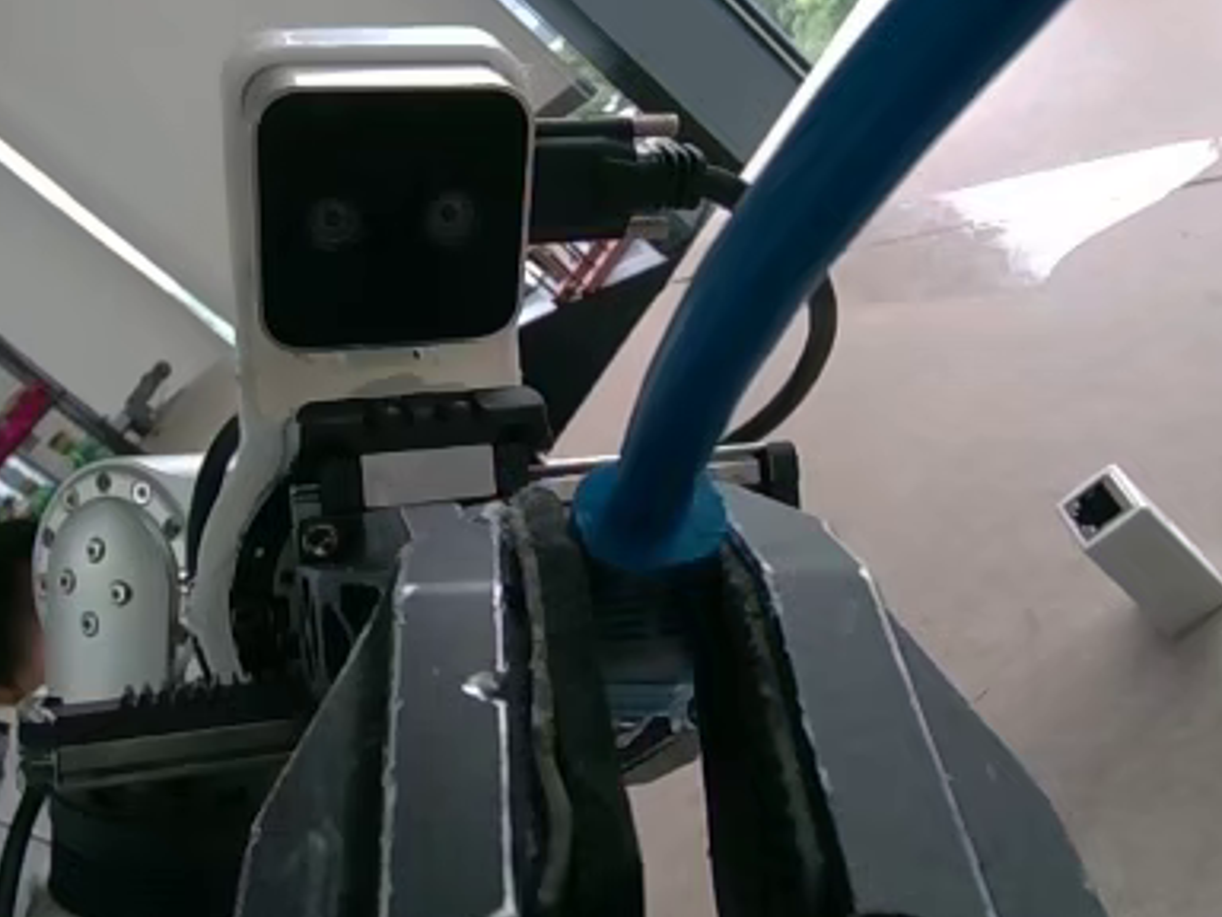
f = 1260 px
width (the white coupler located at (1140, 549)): 1.7cm
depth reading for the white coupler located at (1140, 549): 26.6cm
